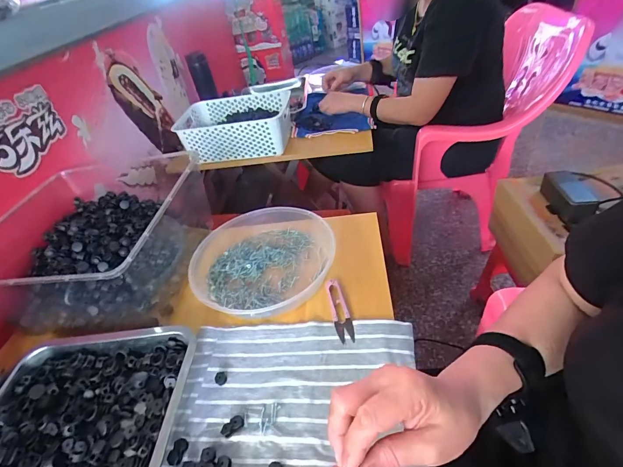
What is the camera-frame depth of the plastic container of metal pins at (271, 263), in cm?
55.7
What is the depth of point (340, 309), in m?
0.47
